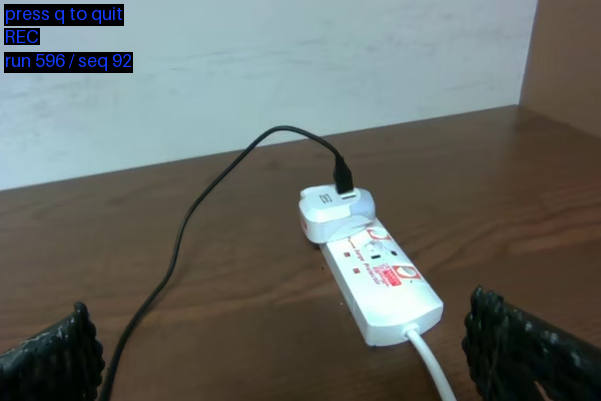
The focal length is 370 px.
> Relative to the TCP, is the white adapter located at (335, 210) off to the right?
Yep
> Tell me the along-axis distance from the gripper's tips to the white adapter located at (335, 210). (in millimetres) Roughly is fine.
230 millimeters
